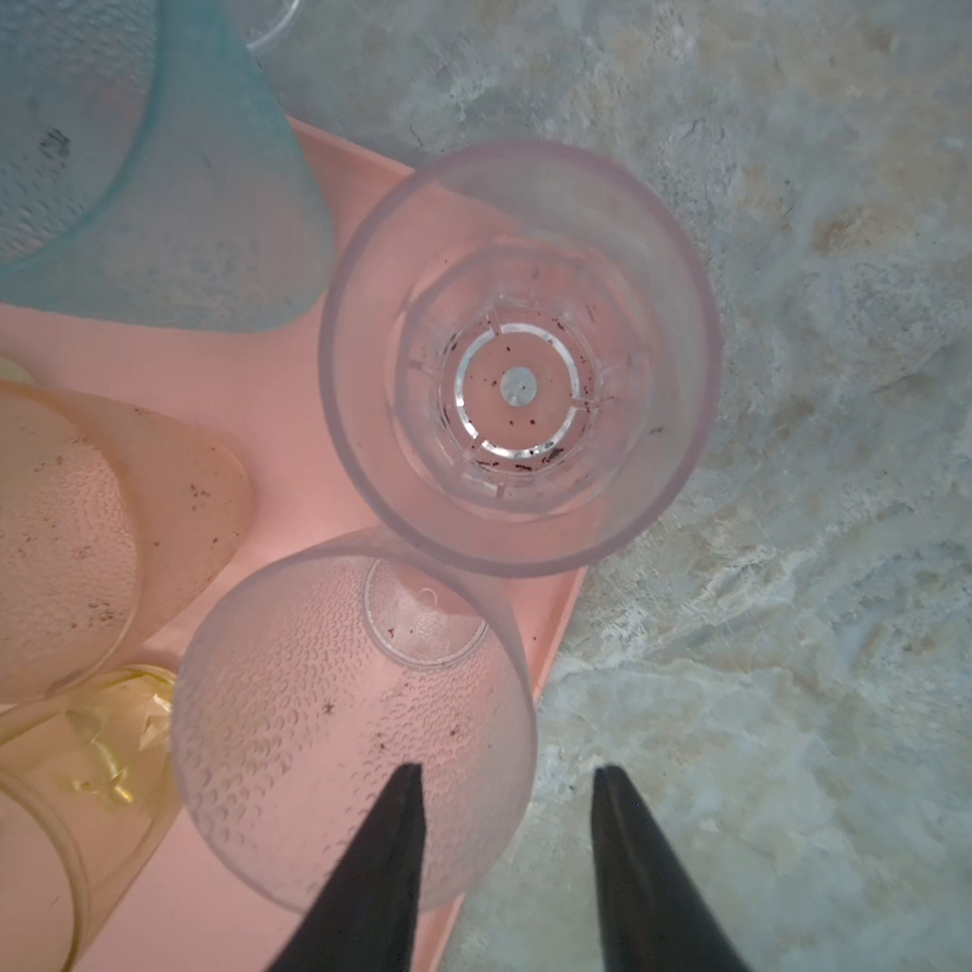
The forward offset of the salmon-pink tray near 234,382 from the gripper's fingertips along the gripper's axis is 14 centimeters.
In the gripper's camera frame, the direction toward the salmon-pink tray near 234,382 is up.
